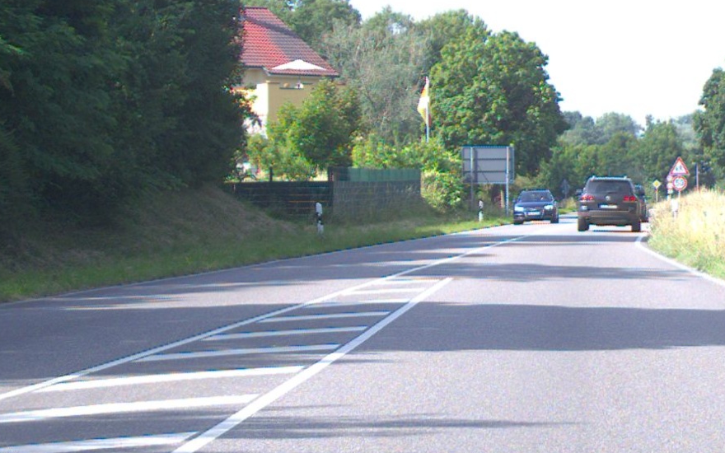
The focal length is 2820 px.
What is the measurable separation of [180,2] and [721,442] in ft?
172

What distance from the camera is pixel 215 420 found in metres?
18.2

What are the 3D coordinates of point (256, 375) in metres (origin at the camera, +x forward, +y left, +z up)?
(22.20, 0.83, -1.16)

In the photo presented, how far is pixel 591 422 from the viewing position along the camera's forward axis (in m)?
18.1

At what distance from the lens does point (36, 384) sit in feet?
70.3

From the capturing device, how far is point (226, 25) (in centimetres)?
7246

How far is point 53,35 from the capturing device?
49763 millimetres

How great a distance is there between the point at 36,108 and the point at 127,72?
189cm

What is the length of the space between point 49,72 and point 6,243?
14.1 ft

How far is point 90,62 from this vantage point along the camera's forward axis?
51.1 meters

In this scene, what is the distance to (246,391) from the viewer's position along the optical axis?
2056 centimetres

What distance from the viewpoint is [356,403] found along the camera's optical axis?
19.7 m

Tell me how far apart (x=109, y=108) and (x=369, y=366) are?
29.3m

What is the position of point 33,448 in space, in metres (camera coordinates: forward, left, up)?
(16.13, 1.86, -1.25)

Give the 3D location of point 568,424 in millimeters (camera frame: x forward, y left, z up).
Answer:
(17757, -1300, -1242)

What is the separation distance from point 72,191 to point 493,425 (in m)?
40.3

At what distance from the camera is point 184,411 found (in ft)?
62.1

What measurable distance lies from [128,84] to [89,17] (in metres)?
5.55
